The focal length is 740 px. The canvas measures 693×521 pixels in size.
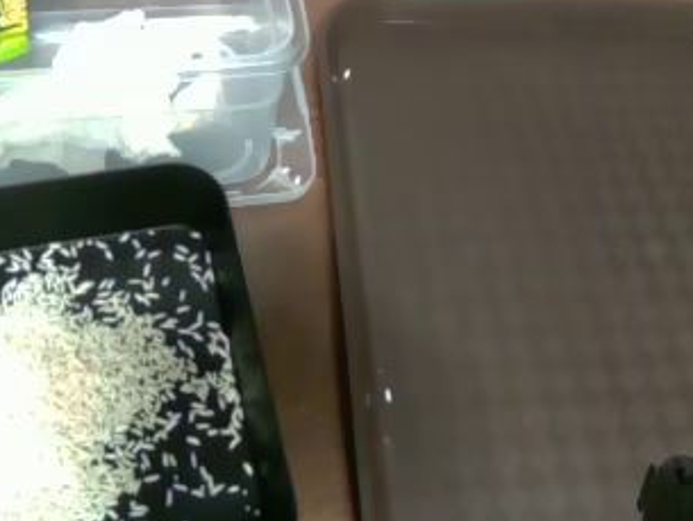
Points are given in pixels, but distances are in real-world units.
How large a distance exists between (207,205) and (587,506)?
22.2 cm

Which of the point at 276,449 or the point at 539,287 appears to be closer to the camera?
the point at 276,449

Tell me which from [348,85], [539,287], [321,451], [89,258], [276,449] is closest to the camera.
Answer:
[276,449]

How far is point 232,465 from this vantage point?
32.1cm

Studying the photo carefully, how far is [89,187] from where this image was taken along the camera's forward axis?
339 mm

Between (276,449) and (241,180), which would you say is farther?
(241,180)

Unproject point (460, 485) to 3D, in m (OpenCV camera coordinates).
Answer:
(0.050, 0.099, 0.332)

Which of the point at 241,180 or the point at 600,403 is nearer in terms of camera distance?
the point at 600,403

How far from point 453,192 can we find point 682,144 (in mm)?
152

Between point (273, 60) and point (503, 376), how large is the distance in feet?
0.600

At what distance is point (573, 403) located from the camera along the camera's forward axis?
14.11 inches

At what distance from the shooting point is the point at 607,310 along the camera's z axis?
0.385 m

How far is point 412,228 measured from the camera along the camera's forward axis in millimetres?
392

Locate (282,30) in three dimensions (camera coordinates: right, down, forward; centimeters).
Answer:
(-2.8, -10.1, 32.2)

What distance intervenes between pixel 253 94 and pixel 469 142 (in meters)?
0.155

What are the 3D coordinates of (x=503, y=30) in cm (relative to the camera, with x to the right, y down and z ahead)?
(10.0, -14.7, 47.4)

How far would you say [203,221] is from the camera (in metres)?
0.367

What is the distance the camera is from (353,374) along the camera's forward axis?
346 millimetres

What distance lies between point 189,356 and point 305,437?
6.5 centimetres

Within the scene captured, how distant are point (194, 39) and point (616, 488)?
1.041ft

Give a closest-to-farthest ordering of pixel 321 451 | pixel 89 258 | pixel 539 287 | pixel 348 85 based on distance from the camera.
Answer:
1. pixel 321 451
2. pixel 89 258
3. pixel 539 287
4. pixel 348 85

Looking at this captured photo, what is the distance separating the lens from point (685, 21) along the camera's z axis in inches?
19.47

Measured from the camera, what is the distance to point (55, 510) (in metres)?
0.300
